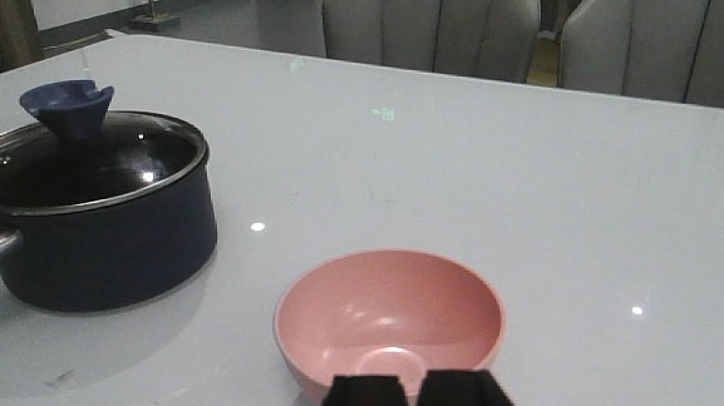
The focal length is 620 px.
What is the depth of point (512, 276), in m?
0.49
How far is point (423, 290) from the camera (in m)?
0.42
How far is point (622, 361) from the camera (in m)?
0.41
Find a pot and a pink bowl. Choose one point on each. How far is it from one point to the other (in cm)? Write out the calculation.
Pot: pixel (107, 216), depth ~ 40.7 cm
Pink bowl: pixel (399, 312), depth ~ 42.3 cm
Gap in the image plane ~ 20.2 cm
Depth gap = 42.3 - 40.7 = 1.6 cm
Straight-line distance = sqrt(gap in the image plane**2 + depth gap**2) = sqrt(20.2**2 + 1.6**2) = 20.3 cm
